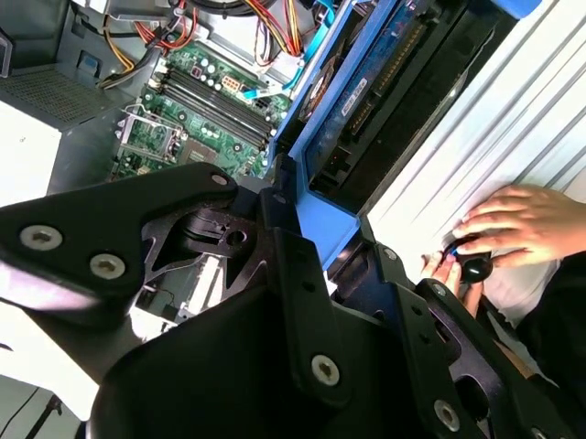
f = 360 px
* **range to the surface at <503, 280>:** 0.78 m
* **range to the surface at <375, 107>:** 0.13 m
* **range to the surface at <472, 91>:** 0.42 m
* **range to the surface at <43, 88>:** 0.35 m
* **range to the surface at <179, 223>:** 0.10 m
* **range to the surface at <409, 199>:** 0.49 m
